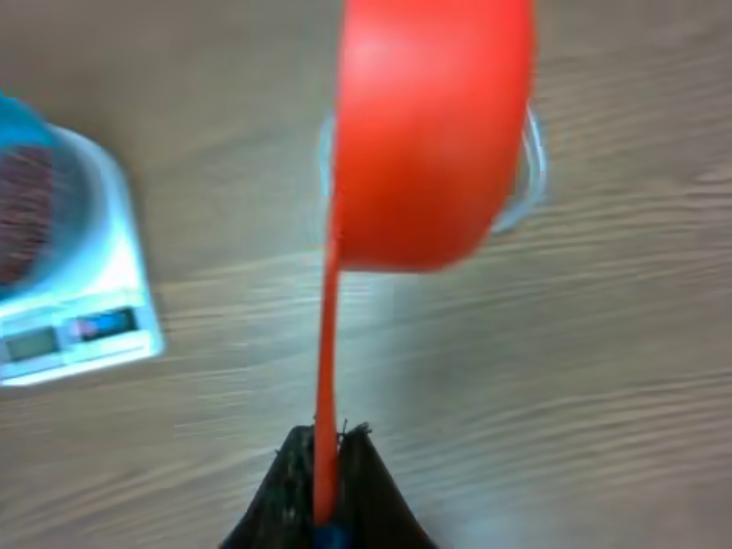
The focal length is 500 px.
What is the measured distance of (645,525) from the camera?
1.376 feet

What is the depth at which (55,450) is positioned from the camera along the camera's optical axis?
0.436m

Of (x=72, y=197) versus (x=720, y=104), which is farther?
(x=720, y=104)

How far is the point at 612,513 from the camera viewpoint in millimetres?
421

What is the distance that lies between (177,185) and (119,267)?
0.290 ft

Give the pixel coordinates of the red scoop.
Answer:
(433,138)

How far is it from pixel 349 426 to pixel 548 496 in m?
0.176

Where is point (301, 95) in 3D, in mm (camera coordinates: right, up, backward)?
(-58, 158, -434)

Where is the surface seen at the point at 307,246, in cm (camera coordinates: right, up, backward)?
(-5.2, 2.5, -43.2)

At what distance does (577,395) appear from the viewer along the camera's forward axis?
16.66 inches

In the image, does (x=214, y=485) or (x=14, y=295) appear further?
(x=214, y=485)

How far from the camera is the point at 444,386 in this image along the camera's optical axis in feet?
1.402

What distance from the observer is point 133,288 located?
0.415 m

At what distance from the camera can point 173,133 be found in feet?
1.433

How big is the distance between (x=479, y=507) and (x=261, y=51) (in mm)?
440

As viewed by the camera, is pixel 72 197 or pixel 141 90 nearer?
pixel 72 197

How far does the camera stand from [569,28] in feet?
1.401

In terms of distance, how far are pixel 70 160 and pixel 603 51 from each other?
450 millimetres
